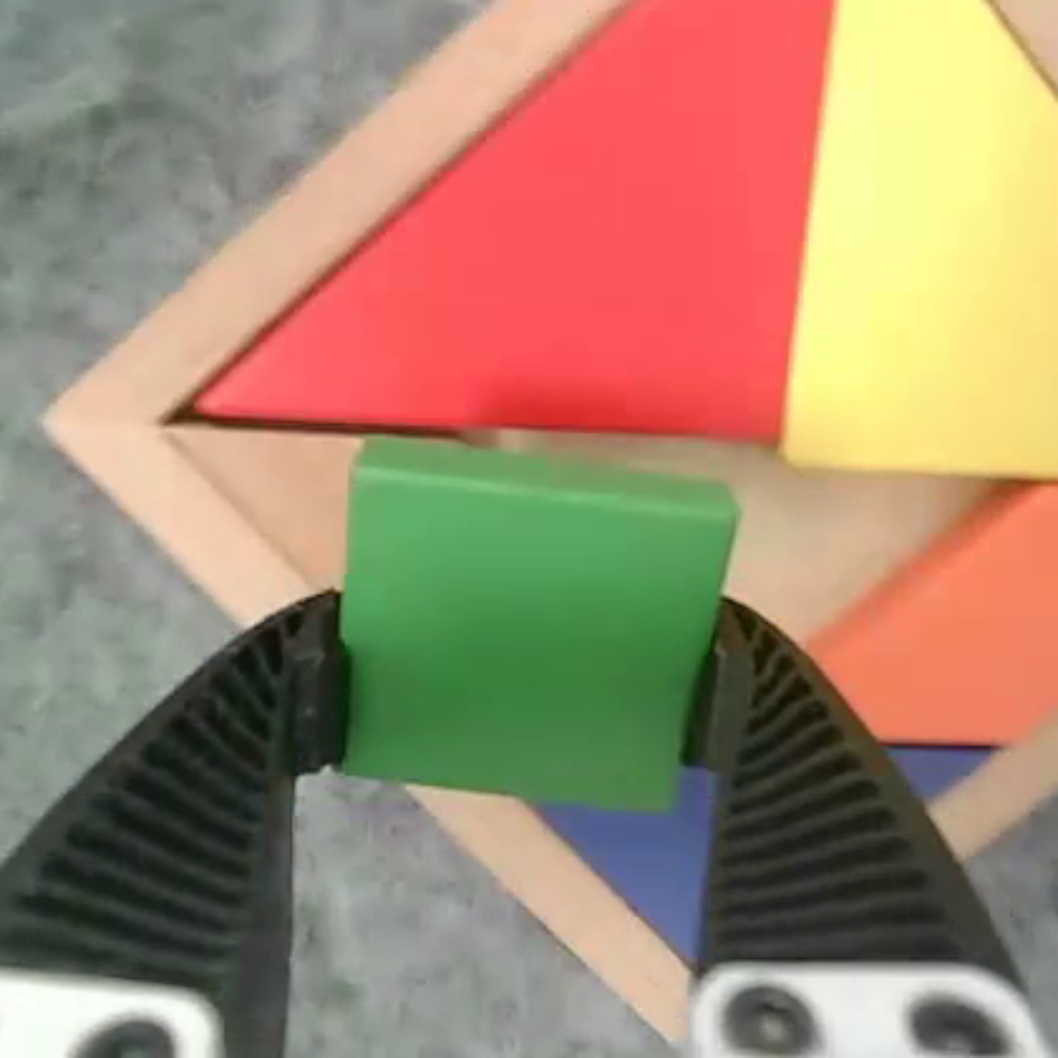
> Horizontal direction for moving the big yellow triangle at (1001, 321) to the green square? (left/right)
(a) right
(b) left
(b)
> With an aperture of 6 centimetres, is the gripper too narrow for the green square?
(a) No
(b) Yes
(a)
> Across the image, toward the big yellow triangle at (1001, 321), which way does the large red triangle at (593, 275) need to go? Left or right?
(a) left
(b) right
(b)
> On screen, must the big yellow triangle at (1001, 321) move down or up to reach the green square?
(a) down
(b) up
(a)
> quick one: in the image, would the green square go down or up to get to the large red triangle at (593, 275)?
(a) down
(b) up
(b)
